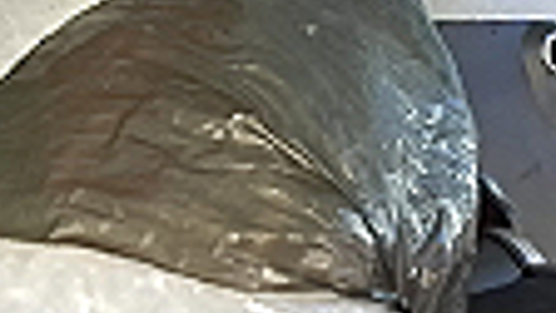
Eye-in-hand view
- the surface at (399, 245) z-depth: 14 cm.
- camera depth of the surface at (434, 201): 15 cm.
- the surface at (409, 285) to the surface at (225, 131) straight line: 7 cm.
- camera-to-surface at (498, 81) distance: 52 cm.
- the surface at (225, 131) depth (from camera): 14 cm.
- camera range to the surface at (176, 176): 14 cm.
